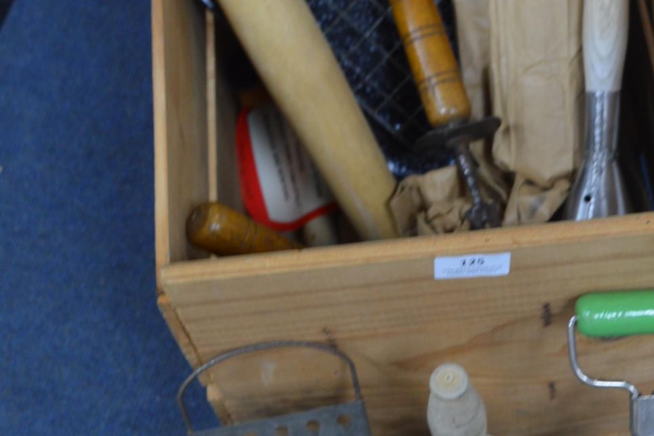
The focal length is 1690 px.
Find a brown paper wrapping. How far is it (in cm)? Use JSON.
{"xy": [522, 10], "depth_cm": 109.3}
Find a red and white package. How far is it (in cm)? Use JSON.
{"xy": [277, 172], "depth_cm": 118.3}
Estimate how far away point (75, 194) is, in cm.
131.8
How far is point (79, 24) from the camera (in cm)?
142.3
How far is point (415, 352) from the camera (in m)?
1.018
